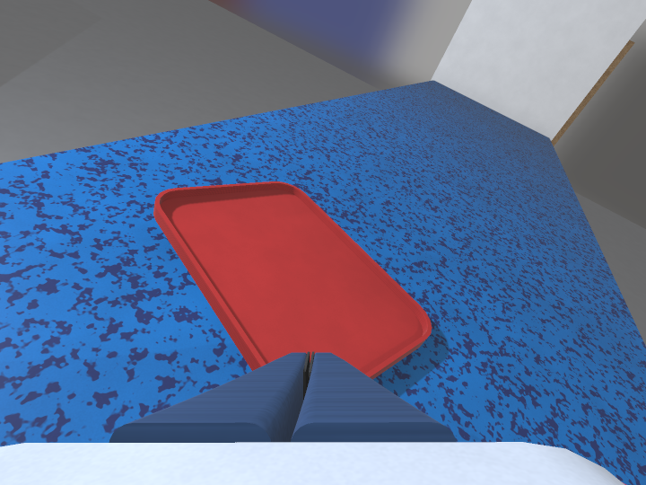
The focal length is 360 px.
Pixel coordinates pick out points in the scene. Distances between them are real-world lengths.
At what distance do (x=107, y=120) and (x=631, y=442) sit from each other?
192.1cm

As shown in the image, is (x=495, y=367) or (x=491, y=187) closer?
(x=495, y=367)

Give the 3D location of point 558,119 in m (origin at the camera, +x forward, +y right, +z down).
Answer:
(1.399, 0.904, -0.470)

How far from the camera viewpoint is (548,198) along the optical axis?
2.299 ft

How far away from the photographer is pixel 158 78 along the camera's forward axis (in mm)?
2205

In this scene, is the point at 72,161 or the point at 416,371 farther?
the point at 72,161

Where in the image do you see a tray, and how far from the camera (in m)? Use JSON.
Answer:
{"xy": [289, 277], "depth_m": 0.254}

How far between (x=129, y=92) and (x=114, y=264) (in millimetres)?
2090

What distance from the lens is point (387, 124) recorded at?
2.251 feet

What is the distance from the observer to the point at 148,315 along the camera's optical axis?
195mm

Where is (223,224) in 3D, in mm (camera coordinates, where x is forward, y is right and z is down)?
(273, -74, -14)

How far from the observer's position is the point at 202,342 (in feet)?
0.637

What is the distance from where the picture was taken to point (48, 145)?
1338 mm

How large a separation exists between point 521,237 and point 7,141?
5.288 ft

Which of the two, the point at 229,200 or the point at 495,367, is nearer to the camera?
the point at 495,367

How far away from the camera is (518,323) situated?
32.0 centimetres

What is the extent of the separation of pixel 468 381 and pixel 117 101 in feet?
6.736

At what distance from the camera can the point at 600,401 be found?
0.279 meters
